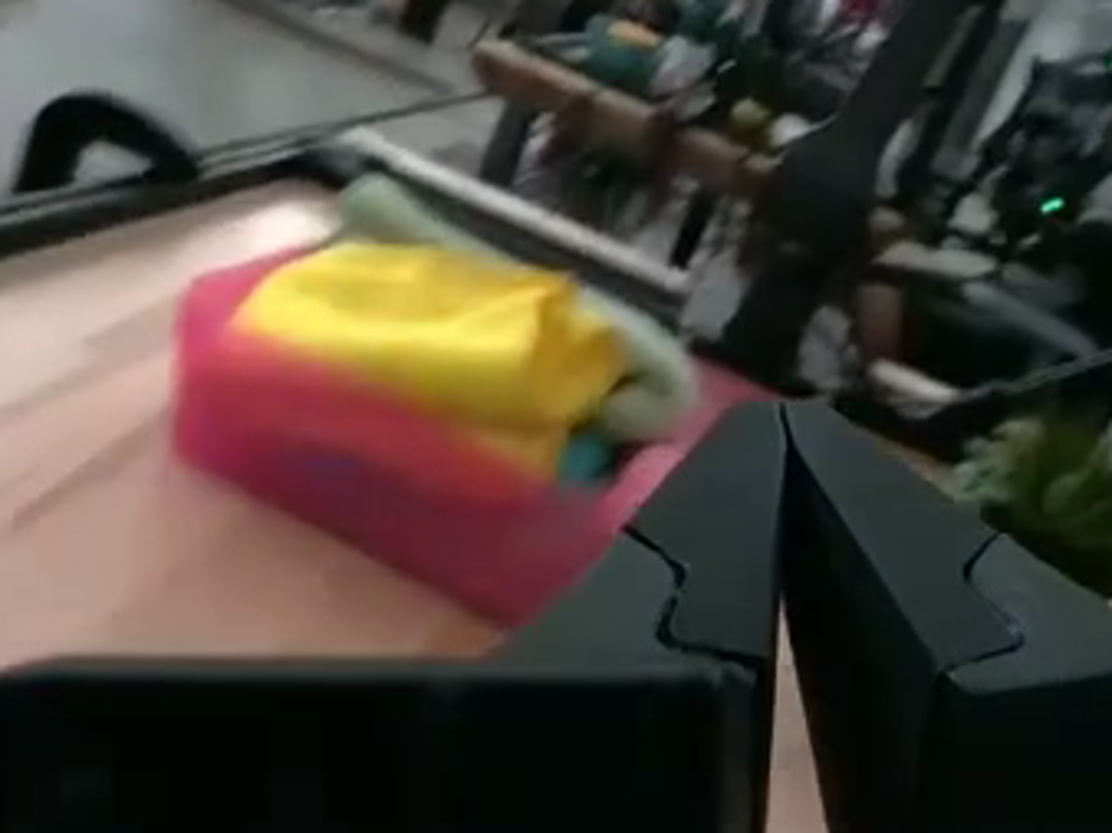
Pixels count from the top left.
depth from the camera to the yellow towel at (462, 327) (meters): 0.411
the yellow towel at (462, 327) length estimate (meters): 0.141
